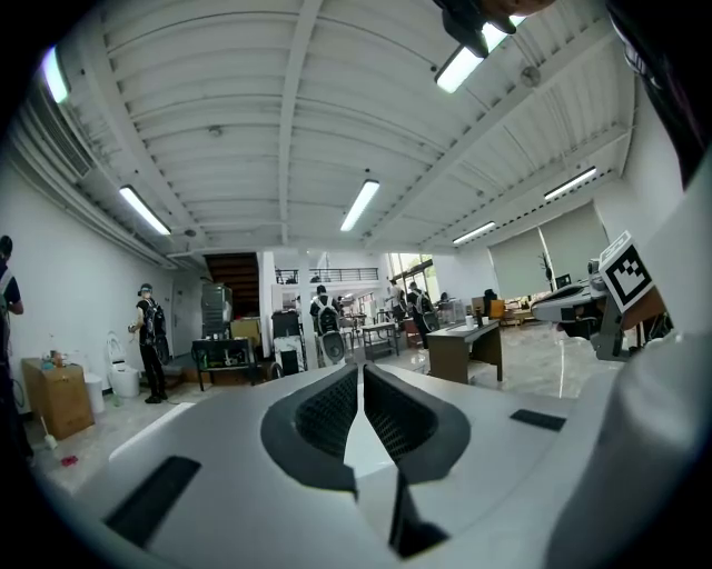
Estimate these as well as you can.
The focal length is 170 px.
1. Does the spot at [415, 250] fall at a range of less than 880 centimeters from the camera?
yes
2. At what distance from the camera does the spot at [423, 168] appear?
Roughly 194 centimeters from the viewpoint.
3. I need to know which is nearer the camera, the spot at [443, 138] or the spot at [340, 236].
Going with the spot at [443, 138].
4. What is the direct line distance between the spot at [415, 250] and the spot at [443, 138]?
Roughly 341 centimeters in a straight line.
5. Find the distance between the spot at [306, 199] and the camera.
The depth is 237 centimeters.
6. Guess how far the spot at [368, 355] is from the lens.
Around 355 centimeters.
